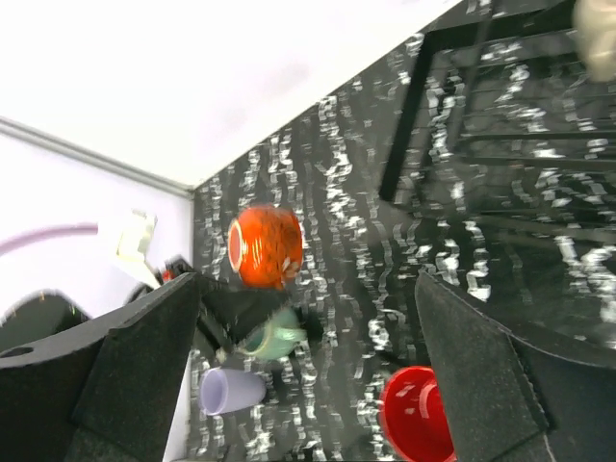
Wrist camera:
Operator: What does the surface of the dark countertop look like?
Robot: It is covered in pale, irregular speckles.
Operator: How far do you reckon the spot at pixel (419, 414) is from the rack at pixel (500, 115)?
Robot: Best guess: 17 inches.
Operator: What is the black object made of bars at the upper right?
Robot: A rack
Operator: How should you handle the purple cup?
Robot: Grip it gently around its sides
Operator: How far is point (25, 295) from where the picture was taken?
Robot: Somewhere near 30 inches.
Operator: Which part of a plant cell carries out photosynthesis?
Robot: The chloroplast
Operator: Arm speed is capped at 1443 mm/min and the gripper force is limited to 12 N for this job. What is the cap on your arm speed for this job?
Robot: 1443 mm/min
